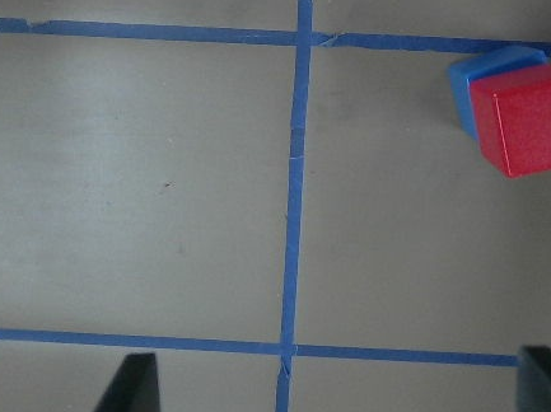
In the approach direction, what's the distance between the fingertips and the red block @ (532,111)?
About 0.16 m
how far in front of the tool tip is the blue block @ (512,57), along the approach
About 0.21 m
How far is the blue block @ (512,57) displaced sideways from the gripper fingers?
Right by 0.12 m
